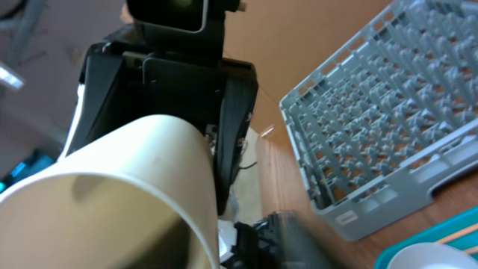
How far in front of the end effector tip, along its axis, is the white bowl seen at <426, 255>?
6.6 in.

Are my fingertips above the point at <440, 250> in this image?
Yes.

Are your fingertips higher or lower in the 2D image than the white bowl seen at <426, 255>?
Higher.

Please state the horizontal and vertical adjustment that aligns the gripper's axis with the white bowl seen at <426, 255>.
Right by 10.5 in, down by 9.0 in.

